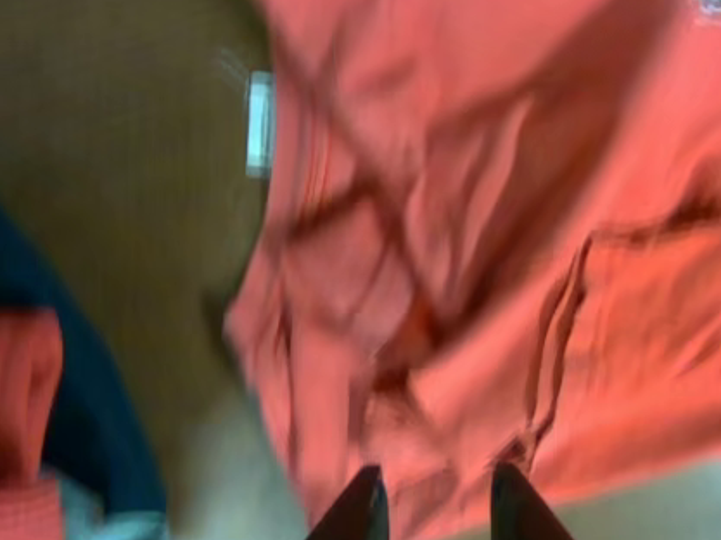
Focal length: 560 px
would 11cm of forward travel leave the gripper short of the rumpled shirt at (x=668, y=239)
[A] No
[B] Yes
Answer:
B
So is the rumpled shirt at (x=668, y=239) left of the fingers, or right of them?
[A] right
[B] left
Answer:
A
